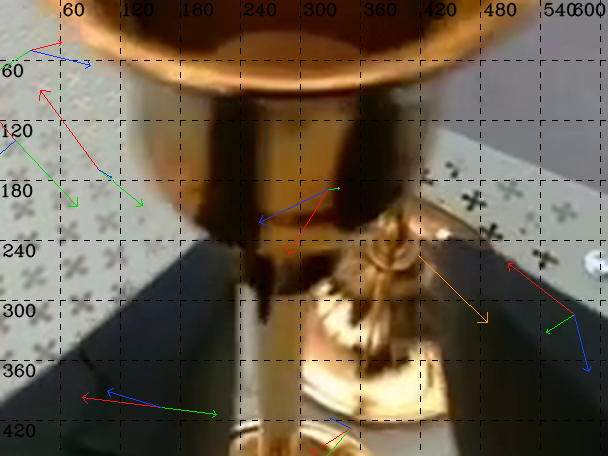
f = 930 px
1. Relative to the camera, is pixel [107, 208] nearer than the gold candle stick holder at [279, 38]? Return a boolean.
False
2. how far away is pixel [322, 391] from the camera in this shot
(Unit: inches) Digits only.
9.1
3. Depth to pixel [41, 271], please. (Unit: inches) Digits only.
9.9
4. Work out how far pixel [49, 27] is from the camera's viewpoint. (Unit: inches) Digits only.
11.7
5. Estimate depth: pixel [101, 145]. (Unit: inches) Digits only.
10.7
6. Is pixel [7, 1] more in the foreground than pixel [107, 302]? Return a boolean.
False
